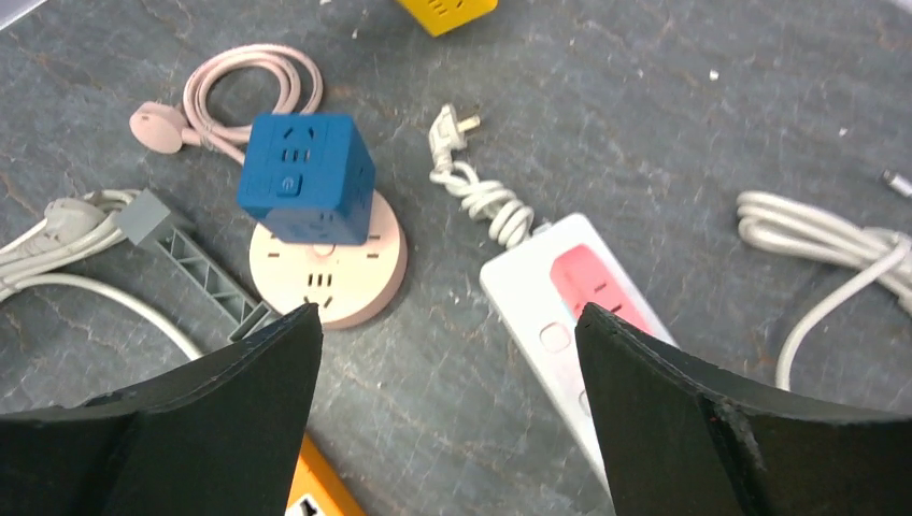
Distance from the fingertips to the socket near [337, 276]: 164 millimetres.
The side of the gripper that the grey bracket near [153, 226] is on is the left.
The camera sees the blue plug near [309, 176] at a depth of 252 millimetres.
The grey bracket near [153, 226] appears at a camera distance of 314 millimetres.
